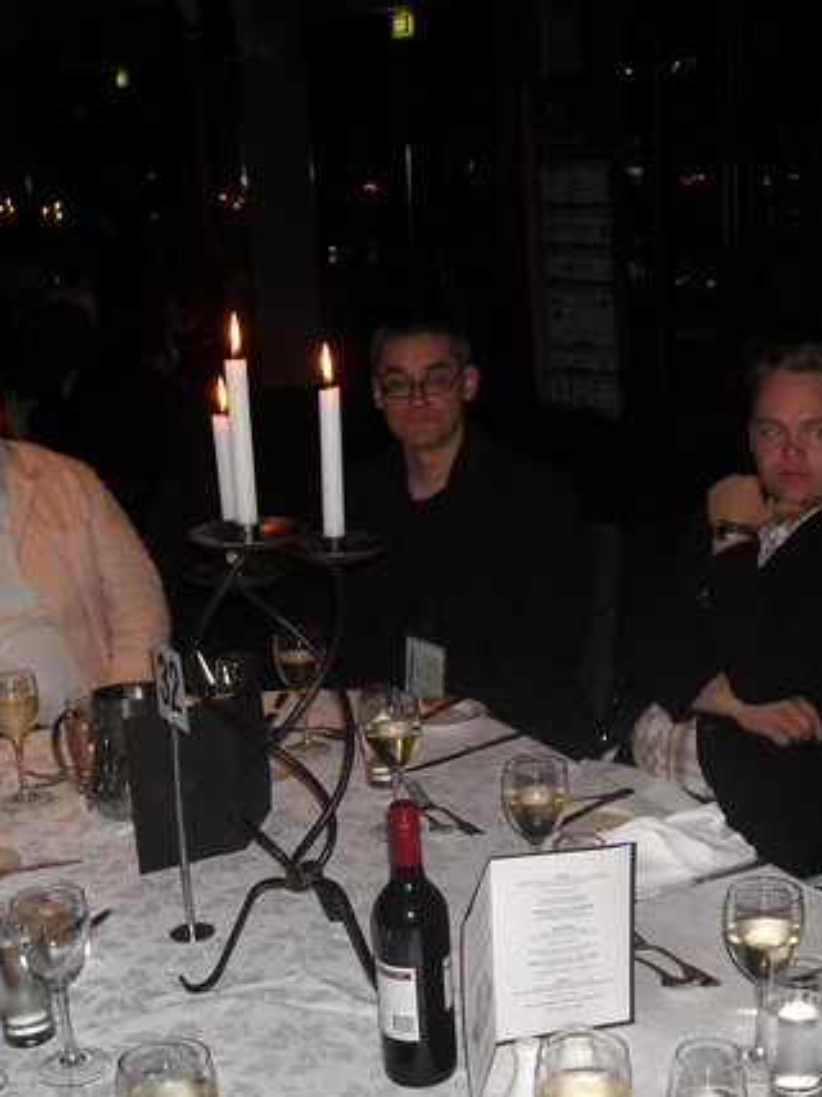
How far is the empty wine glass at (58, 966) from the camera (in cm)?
170.0
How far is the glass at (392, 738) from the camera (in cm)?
230.3
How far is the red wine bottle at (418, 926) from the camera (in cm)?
167.9
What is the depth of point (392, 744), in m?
2.264
